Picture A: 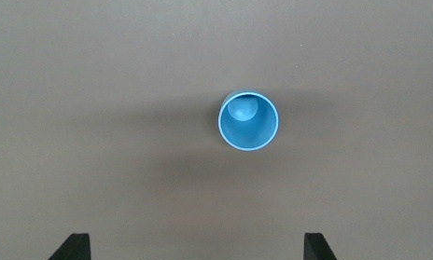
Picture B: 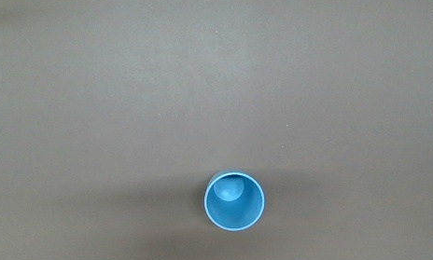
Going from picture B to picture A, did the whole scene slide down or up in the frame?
up
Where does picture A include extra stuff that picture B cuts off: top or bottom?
bottom
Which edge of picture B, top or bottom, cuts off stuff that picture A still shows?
bottom
